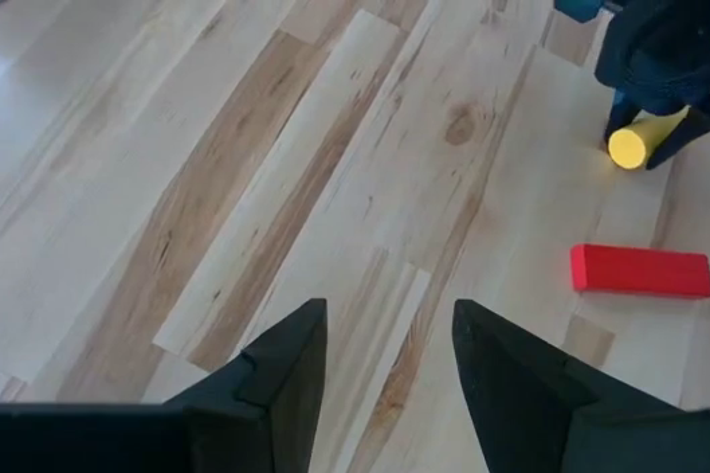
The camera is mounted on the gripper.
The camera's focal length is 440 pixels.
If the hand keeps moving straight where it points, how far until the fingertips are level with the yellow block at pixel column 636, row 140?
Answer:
20.2 centimetres.
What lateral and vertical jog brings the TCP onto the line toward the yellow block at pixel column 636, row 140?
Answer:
Right by 17.8 centimetres and up by 2.3 centimetres.
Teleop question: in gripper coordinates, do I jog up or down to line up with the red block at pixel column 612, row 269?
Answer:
Down.
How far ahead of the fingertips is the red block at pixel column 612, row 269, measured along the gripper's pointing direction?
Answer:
16.2 centimetres.
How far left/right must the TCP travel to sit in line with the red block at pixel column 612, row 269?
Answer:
Right by 15.5 centimetres.
